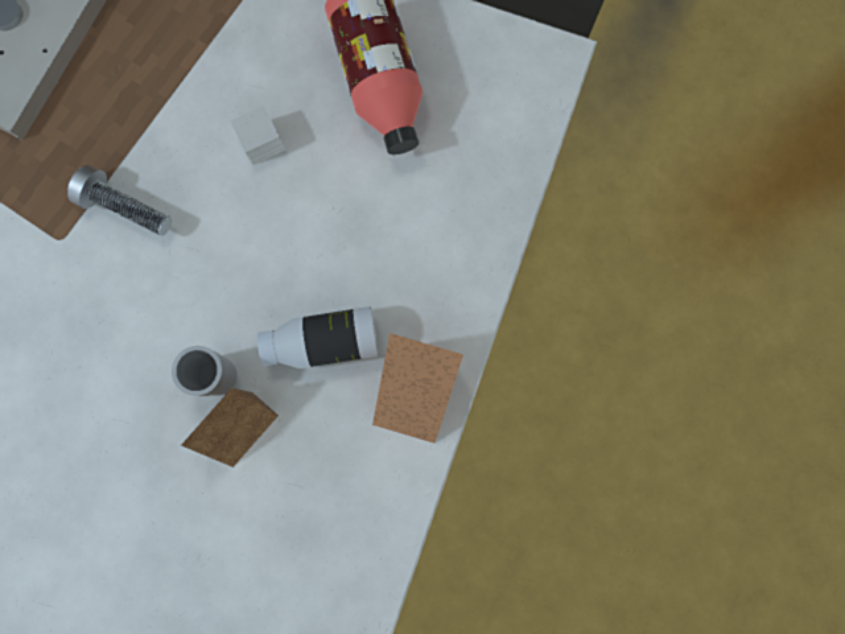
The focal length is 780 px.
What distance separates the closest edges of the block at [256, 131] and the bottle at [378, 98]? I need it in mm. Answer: 72 millimeters
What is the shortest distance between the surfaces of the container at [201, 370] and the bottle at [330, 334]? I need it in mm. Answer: 27 millimeters
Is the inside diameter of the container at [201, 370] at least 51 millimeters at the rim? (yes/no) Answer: no
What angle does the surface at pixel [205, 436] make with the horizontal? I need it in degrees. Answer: 67 deg
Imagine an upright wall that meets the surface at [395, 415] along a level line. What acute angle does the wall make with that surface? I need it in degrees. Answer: 32 deg
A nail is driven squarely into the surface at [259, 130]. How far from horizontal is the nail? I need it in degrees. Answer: 90 deg
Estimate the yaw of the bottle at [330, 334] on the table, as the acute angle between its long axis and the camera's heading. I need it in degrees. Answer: 82 deg
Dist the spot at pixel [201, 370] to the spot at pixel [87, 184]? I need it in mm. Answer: 194 millimeters
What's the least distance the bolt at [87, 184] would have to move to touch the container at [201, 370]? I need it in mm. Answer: 116 millimeters
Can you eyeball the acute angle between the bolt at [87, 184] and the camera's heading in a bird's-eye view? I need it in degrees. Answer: 62 deg
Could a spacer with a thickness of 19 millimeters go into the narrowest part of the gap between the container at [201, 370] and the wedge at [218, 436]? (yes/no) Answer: no
